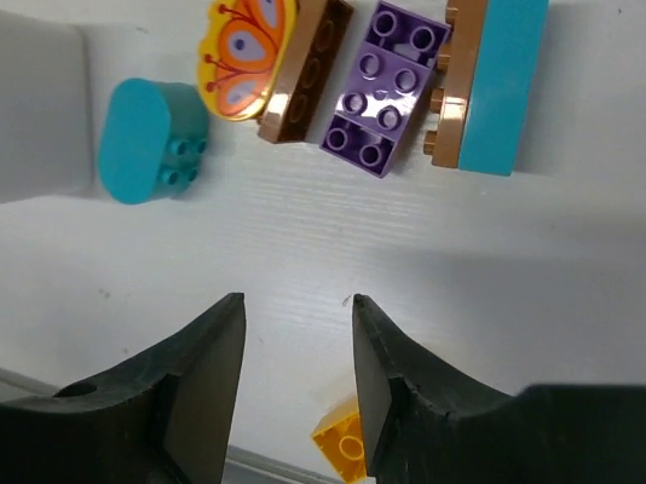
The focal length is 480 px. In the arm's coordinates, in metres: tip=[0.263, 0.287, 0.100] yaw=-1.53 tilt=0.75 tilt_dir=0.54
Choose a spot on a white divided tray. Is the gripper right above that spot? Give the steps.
White divided tray: pixel (21, 64)
Spot straight below the gripper: (379, 248)
Offset right in the image: about -0.169 m
Offset up in the image: about 0.086 m
Image right, in the arm's axes = (cos(yaw), sin(yaw)) = (cos(-1.53), sin(-1.53)) = (0.041, -0.999)
Image up, in the arm's axes = (-sin(yaw), cos(yaw)) = (0.999, 0.041)
Move = offset right * image right + offset up * image up = -0.169 * (0.041, -0.999) + 0.086 * (0.999, 0.041) = (0.079, 0.172) m
New position = tip + move = (0.263, 0.287) + (0.079, 0.172) = (0.342, 0.459) m
Distance to move = sqrt(0.079^2 + 0.172^2) = 0.189 m
Lined up (within 0.02 m)? 0.189 >= 0.02, so no
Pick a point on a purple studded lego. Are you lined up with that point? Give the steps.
Purple studded lego: pixel (397, 55)
Spot straight below the gripper: (379, 248)
Offset right in the image: about 0.011 m
Offset up in the image: about 0.083 m
Image right, in the arm's axes = (cos(yaw), sin(yaw)) = (cos(-1.53), sin(-1.53)) = (0.041, -0.999)
Image up, in the arm's axes = (-sin(yaw), cos(yaw)) = (0.999, 0.041)
Move = offset right * image right + offset up * image up = 0.011 * (0.041, -0.999) + 0.083 * (0.999, 0.041) = (0.083, -0.008) m
New position = tip + move = (0.263, 0.287) + (0.083, -0.008) = (0.346, 0.279) m
Distance to move = sqrt(0.083^2 + (-0.008)^2) = 0.083 m
Lined up (within 0.02 m)? 0.083 >= 0.02, so no
